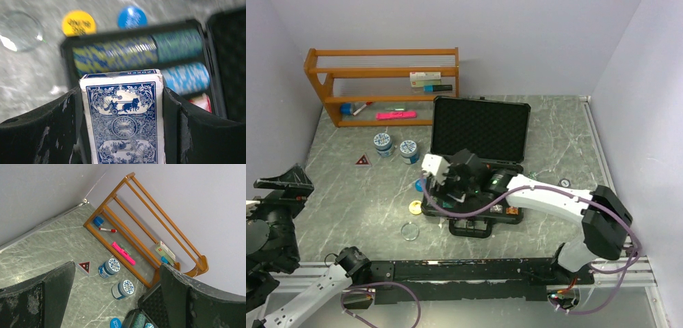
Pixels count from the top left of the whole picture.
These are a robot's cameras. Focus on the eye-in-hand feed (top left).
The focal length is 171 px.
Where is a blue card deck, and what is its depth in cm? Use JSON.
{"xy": [122, 129], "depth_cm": 13.9}
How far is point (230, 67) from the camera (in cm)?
26.5
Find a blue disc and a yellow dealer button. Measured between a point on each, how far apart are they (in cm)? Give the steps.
Blue disc: pixel (131, 17), depth ≈ 28.3 cm
Yellow dealer button: pixel (78, 23), depth ≈ 26.3 cm
Gap across the image ≈ 8.3 cm
Depth gap = 28.3 - 26.3 = 2.0 cm
Distance = √(gap across the image² + depth gap²) = √(8.3² + 2.0²) = 8.5 cm
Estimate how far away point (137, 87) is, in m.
0.13
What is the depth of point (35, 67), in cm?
25.5
